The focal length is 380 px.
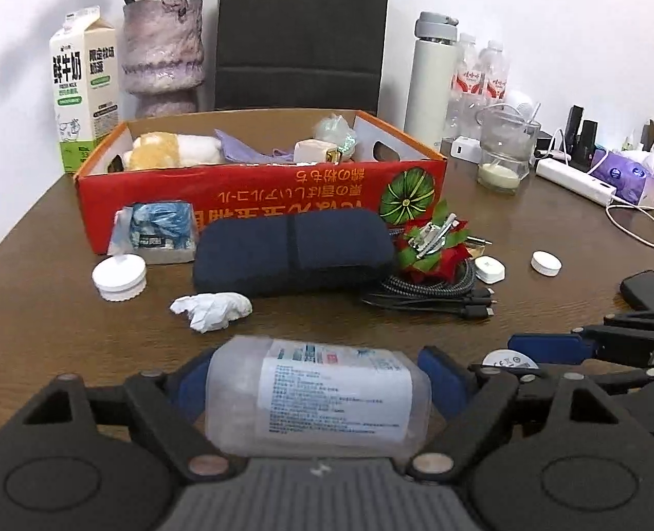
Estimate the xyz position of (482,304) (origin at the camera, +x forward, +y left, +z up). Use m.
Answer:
(0.266, -0.114, -0.029)

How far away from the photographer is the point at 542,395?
8.5 cm

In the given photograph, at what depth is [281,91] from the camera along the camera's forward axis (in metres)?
0.54

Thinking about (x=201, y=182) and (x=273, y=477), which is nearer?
(x=273, y=477)

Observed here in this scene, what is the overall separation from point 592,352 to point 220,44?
56.5cm

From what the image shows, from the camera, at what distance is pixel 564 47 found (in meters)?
0.66

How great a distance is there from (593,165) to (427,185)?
0.51 meters

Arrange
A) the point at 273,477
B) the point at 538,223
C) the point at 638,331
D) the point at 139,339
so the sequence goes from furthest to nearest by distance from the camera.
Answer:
the point at 538,223, the point at 139,339, the point at 638,331, the point at 273,477

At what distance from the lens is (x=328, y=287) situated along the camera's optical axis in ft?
0.87

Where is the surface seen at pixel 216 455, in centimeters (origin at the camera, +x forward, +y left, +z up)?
(6.2, 2.0, -3.5)

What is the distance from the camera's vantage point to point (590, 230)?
42.6 cm

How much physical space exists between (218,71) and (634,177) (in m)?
0.74

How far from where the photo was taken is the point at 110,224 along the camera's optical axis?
0.28m

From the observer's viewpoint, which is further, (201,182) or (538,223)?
(538,223)

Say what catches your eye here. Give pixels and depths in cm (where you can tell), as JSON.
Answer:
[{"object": "navy pouch", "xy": [294, 251], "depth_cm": 25.5}, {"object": "clear plastic wipes box", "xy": [321, 402]}, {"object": "red cardboard box", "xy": [265, 200], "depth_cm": 30.7}]

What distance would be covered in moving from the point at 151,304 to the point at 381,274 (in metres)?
0.16

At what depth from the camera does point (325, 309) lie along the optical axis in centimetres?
26.1

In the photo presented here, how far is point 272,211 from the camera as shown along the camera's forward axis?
316 millimetres
